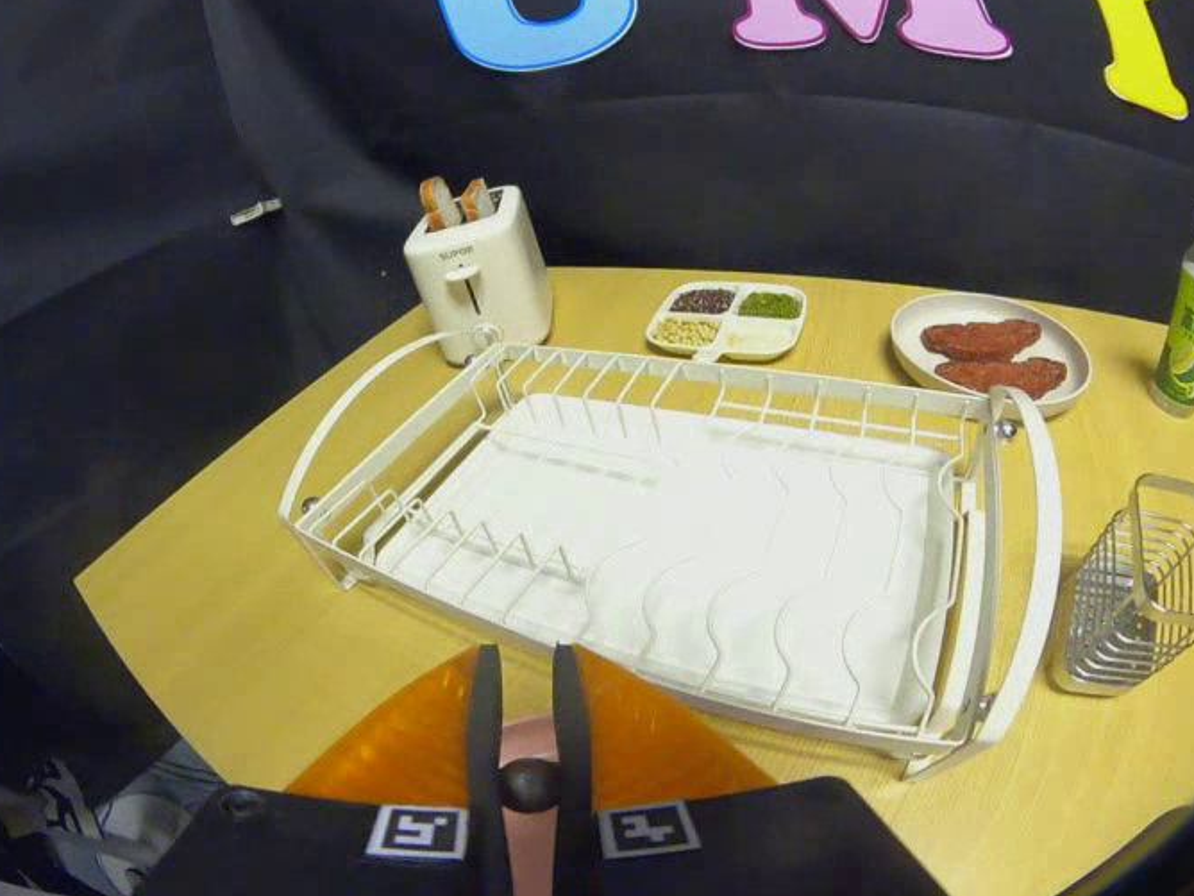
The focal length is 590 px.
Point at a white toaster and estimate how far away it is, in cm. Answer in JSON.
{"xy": [479, 267], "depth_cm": 52.7}
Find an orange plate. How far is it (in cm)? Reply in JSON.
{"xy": [376, 757], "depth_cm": 8.5}
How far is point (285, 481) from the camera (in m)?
0.519
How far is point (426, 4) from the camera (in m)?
0.603
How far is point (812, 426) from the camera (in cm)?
38.0
